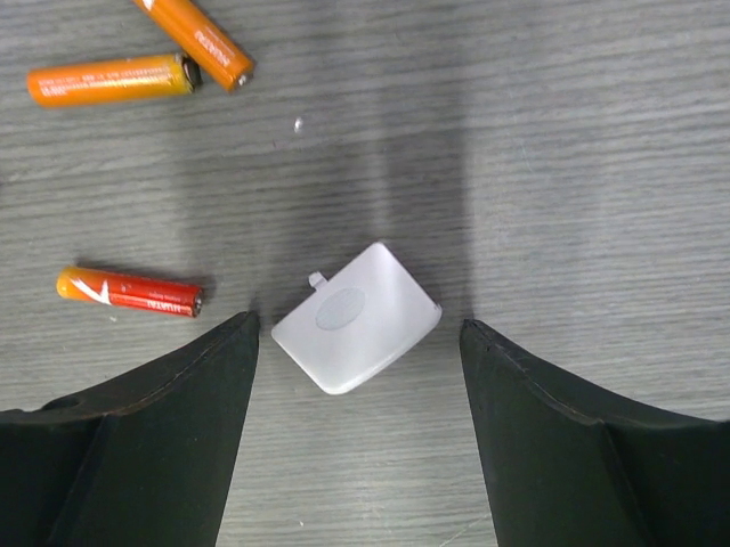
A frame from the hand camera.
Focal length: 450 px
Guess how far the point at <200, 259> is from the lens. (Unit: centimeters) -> 14.3
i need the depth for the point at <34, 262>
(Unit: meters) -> 0.144
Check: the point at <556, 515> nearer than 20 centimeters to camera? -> yes
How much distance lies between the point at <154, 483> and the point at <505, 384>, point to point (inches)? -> 2.9
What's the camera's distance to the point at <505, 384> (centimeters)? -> 10.2
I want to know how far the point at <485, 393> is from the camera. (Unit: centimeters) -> 11.9
